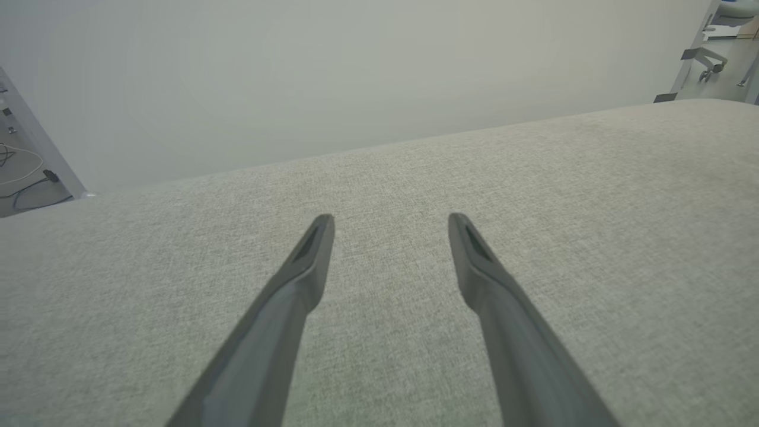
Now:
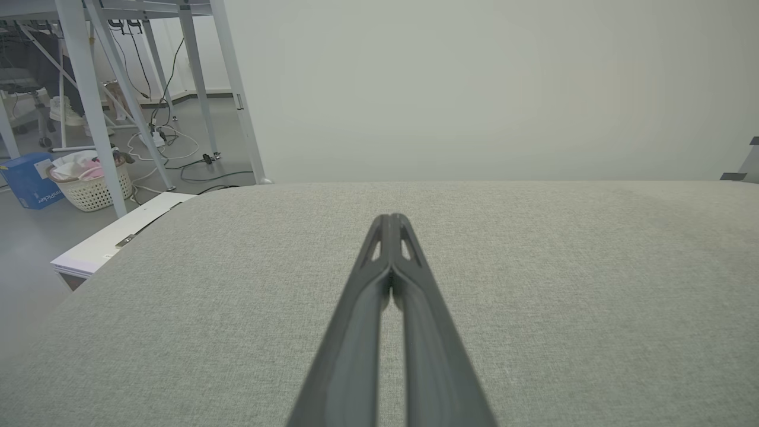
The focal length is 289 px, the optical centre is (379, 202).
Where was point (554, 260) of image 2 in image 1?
[551, 280]
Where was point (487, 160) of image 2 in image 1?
[401, 116]
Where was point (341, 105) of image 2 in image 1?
[167, 60]
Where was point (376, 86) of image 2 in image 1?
[215, 21]
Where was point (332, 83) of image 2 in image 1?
[141, 24]
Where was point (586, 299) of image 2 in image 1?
[653, 379]
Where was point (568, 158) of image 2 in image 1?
[496, 99]
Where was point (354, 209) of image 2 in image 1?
[144, 238]
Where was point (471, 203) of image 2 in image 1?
[377, 182]
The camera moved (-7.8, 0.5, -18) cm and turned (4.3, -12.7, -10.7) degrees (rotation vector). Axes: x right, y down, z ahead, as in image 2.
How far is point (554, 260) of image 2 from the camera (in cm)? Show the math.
Match in image 1: (551, 280)
Lens distortion: small
Without the rotation = (551, 280) rotated by (-4.3, 12.7, 10.7) degrees = (635, 365)
Parallax in y = 365 - 260 = 105 px
Pixels from centre = 365 - 202 = 163 px
Depth = (focal length * move down - pixels from centre * move ahead) / parallax = (289 * 0.5 - 163 * (-18)) / 105 = (144.5 - (-2934)) / 105 = 3078.5 / 105 = 29.3 cm
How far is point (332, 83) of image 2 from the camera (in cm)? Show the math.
Match in image 1: (141, 24)
Lens distortion: too large to triangulate
Depth ~ 61.5 cm
